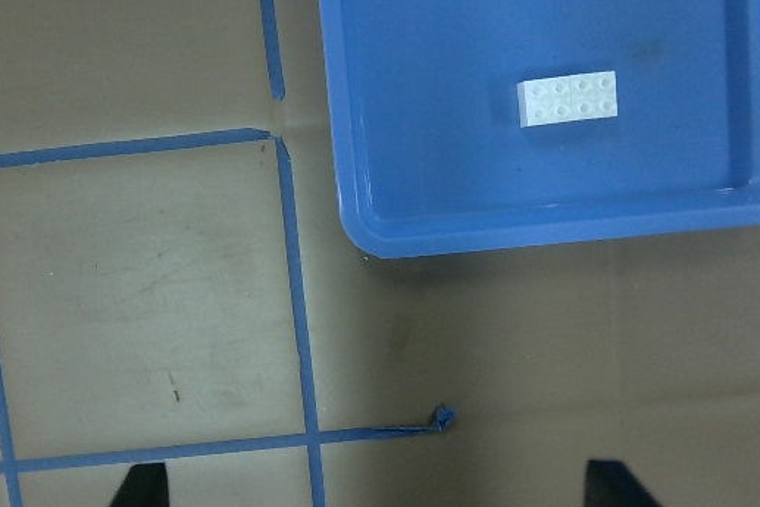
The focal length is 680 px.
For the TCP to aim directly at the white block, the required in-plane correction is 15.7 cm to the right and 11.0 cm up.
The white block sits 48.6 cm from the camera.
